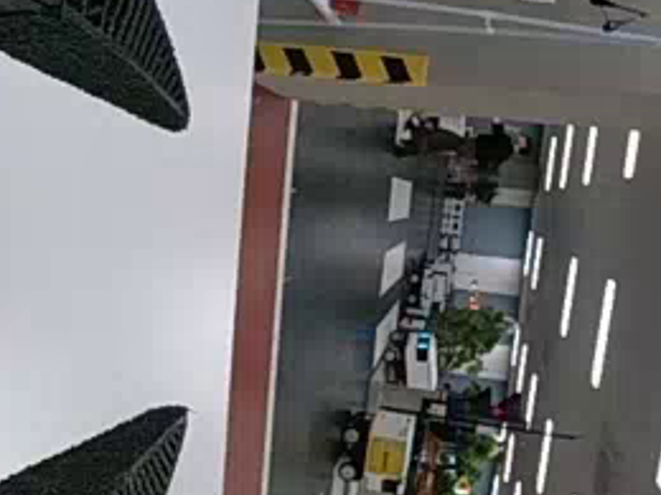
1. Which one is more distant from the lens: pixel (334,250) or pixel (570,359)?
pixel (570,359)
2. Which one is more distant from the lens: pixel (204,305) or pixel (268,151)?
pixel (268,151)
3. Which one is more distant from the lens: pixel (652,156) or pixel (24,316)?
pixel (652,156)
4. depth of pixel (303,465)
roughly 4.24 m
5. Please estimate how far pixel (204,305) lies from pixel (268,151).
roughly 2.48 m
